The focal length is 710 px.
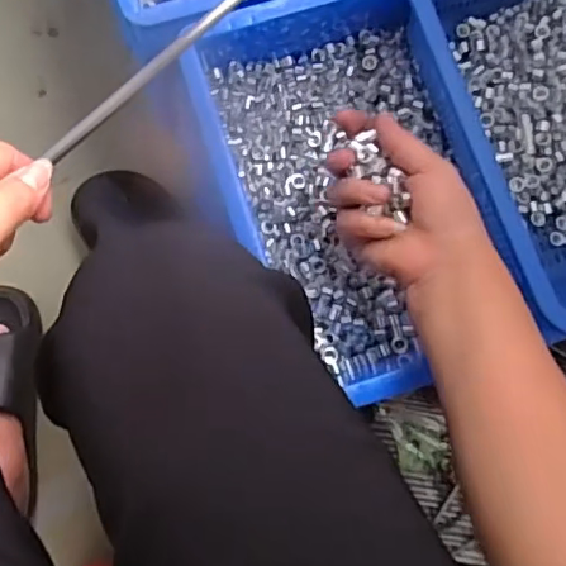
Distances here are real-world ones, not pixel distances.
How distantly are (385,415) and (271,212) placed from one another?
9.81 inches

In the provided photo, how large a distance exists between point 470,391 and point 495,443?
0.035m

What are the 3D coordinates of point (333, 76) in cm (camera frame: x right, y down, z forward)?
(4.4, -18.3, 61.6)

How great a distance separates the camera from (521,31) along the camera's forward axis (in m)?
0.618

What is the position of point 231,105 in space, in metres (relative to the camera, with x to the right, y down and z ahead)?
(-0.045, -0.152, 0.589)

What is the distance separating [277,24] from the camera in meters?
0.612

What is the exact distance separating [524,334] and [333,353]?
0.557 feet

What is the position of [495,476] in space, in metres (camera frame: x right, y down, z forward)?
(0.109, 0.098, 0.403)

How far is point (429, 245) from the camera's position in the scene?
485 millimetres

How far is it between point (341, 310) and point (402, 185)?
126 mm

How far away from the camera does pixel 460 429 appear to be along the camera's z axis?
433 millimetres

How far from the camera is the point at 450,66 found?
52.0 cm

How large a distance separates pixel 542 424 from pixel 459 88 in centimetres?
24.6

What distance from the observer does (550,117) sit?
1.963ft

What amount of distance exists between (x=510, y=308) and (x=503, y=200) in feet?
0.316

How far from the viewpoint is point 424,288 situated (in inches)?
18.92

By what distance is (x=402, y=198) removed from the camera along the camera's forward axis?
49.6cm

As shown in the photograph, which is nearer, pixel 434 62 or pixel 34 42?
pixel 434 62

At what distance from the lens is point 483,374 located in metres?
0.433

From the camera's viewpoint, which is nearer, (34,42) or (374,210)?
(374,210)
